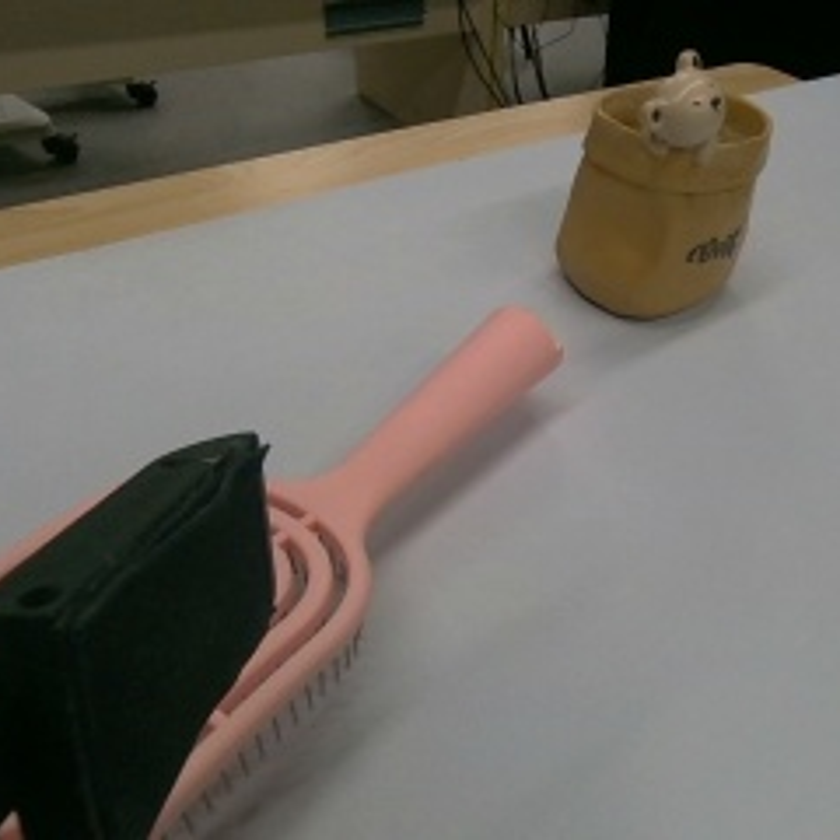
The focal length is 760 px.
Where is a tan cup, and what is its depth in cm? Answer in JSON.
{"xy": [656, 222], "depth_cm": 30.2}
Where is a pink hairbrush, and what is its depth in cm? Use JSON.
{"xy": [323, 509], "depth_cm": 20.7}
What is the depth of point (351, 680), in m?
0.199
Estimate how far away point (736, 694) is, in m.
0.206
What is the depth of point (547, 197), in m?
0.411
